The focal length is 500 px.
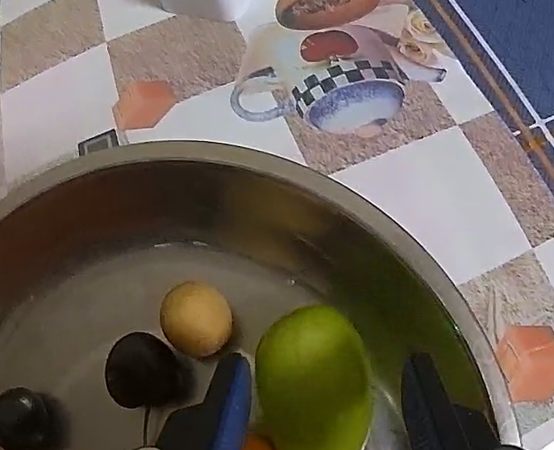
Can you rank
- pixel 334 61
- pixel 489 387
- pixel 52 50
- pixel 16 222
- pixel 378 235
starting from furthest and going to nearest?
pixel 52 50
pixel 334 61
pixel 16 222
pixel 378 235
pixel 489 387

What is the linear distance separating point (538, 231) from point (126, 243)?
16.1cm

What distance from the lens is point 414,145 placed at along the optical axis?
19.4 cm

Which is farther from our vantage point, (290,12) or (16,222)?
(290,12)

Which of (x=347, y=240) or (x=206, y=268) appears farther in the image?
(x=206, y=268)

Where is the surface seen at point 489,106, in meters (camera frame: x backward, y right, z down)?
(-0.198, 0.092, -0.053)

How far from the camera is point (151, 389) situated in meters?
0.15

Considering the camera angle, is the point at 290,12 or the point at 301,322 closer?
the point at 301,322

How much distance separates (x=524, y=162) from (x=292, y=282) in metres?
0.11

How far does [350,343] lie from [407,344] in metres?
0.03

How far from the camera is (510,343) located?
0.16 m

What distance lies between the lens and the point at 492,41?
8.30 inches

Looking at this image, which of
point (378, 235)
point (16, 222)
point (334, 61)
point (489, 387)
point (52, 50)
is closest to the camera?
point (489, 387)

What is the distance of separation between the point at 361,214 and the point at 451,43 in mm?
117

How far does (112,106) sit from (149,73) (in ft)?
0.08

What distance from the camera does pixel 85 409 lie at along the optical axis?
0.17 m

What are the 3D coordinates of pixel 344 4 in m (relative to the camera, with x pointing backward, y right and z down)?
(-0.228, 0.032, -0.110)

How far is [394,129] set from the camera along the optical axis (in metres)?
0.20

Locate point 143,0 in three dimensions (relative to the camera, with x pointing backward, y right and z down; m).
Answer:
(-0.245, -0.075, -0.123)

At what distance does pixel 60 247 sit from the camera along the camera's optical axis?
181 millimetres

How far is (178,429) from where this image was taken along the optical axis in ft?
0.29

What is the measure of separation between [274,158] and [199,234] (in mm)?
43

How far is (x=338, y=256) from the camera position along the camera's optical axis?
0.535 ft
